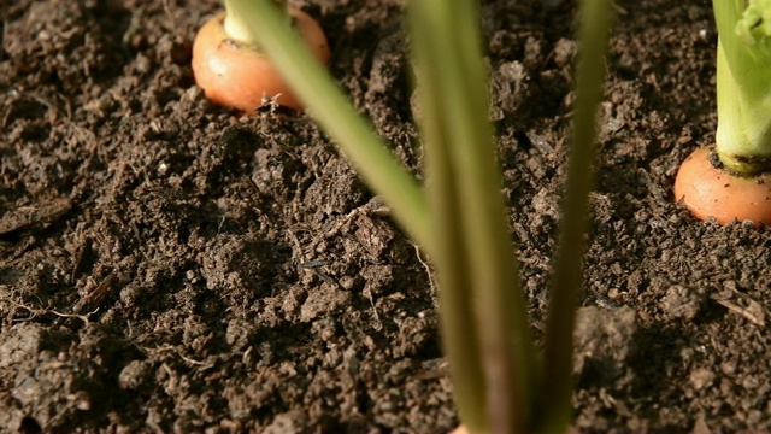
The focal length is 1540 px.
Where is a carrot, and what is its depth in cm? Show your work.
Location: (248, 65)
Edge pixels: (193, 74), (329, 53)
Size in pixels = √((329 - 193)² + (74 - 53)²) = 138 px
Real size ≈ 3.5 cm
Distance = focal length · real size / size in pixels = 1540 · 3.5 / 138 = 39.1 cm
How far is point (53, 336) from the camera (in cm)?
33.7
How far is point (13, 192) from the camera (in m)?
0.382
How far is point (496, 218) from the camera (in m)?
0.267
